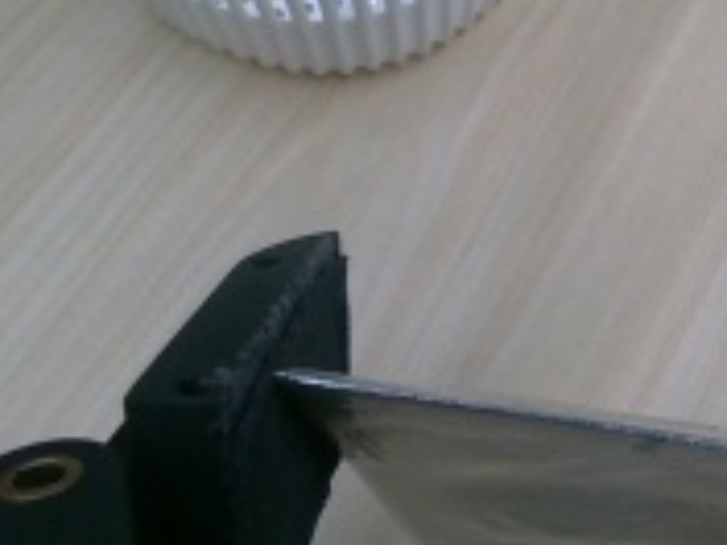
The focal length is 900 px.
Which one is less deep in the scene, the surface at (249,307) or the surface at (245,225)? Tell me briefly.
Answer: Looks like the surface at (249,307).
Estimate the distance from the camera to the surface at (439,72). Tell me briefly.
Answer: Somewhere near 25.7 centimetres.
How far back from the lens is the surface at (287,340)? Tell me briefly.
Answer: 8.5 centimetres or so.
